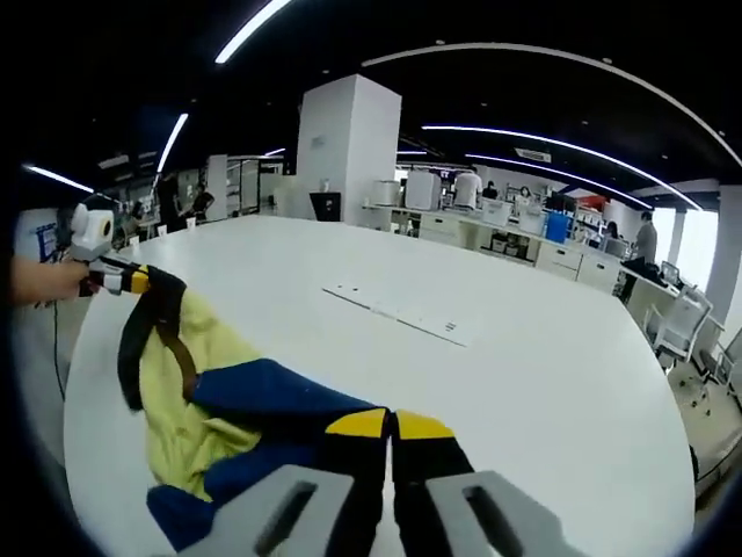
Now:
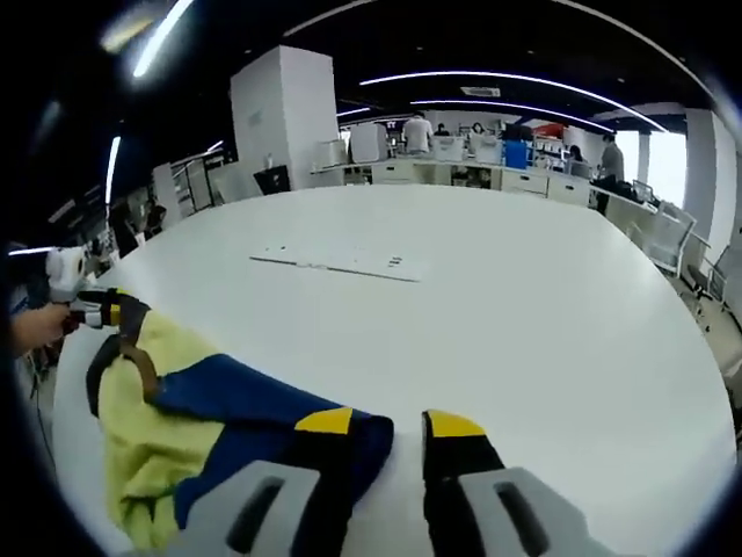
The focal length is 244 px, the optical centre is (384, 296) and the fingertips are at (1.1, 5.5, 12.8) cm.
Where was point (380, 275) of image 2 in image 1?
[436, 335]
